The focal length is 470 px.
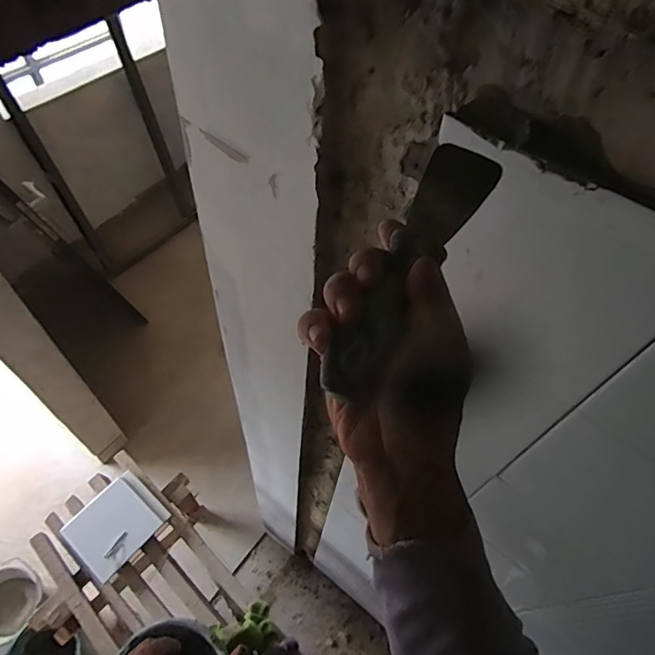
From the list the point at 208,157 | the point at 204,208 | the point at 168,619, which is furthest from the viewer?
the point at 168,619

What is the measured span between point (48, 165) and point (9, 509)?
5.313ft

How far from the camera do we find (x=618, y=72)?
0.856 ft

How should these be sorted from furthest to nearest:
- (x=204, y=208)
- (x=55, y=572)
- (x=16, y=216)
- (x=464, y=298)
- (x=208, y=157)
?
(x=16, y=216)
(x=55, y=572)
(x=204, y=208)
(x=208, y=157)
(x=464, y=298)

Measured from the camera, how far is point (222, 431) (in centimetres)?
243.2

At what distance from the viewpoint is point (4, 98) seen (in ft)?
7.05

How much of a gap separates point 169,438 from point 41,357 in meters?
0.98

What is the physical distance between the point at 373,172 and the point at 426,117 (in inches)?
3.15

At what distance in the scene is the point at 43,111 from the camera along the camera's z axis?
219.7cm

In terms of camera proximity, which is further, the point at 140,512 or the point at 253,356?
the point at 140,512

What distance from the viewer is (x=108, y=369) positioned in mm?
2570

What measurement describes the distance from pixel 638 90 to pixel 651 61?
15 millimetres

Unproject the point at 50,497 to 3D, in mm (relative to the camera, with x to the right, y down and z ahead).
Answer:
(-1237, 760, 2117)

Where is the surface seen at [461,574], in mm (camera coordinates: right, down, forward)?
(78, 144, 276)

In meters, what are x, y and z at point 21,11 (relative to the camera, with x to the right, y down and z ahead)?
(-0.123, -0.127, 0.191)

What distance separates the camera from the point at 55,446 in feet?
7.25

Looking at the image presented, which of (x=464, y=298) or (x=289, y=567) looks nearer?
(x=464, y=298)

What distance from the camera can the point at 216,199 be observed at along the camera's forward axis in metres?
0.59

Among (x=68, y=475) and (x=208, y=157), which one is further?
(x=68, y=475)

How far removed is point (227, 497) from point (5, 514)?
92.6 cm

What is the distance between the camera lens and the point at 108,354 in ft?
8.51

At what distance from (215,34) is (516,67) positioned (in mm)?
287

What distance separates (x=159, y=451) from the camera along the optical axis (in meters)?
2.40
